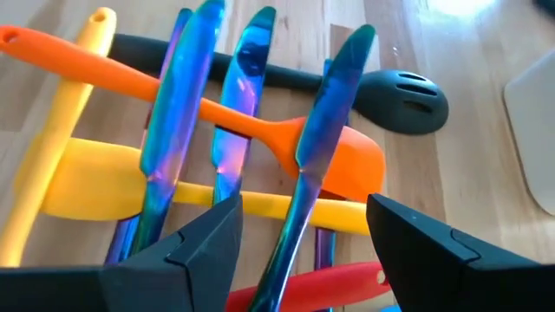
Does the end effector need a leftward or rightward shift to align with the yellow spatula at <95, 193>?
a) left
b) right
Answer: a
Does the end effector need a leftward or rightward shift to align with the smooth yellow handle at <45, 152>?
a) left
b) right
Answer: a
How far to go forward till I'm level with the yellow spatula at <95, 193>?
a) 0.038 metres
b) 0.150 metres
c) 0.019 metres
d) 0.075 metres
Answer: c
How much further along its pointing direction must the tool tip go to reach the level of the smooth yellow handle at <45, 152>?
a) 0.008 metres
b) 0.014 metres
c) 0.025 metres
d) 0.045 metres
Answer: c
